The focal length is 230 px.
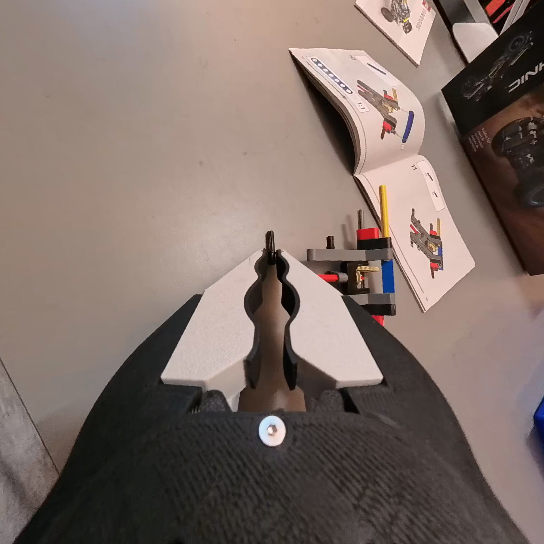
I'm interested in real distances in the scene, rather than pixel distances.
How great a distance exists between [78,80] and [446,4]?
54.4 centimetres

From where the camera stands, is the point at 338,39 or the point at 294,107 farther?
the point at 338,39

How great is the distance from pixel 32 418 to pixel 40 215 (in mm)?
94

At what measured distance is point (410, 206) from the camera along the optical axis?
221 millimetres

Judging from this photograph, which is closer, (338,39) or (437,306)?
(437,306)

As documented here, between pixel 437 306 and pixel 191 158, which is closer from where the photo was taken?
pixel 191 158

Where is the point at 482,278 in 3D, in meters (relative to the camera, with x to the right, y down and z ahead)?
(0.228, 0.007, 0.247)

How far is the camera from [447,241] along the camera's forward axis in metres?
0.235

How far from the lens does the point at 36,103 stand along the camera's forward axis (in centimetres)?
12.3

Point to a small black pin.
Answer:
[270, 244]

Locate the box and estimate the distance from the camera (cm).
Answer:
(506, 141), 25.3 cm

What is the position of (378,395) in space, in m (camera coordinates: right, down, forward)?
(0.028, 0.033, 0.060)

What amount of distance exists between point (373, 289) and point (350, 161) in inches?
4.62

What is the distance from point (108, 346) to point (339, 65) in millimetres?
290

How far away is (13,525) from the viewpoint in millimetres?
92

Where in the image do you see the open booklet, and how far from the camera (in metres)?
(391,153), 0.216 metres

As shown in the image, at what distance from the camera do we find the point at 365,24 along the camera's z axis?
0.858 feet

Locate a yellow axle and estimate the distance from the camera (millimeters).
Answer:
[383,210], 166 millimeters

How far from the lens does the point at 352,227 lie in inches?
7.54

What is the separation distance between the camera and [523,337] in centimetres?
25.2

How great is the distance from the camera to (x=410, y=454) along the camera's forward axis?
46mm
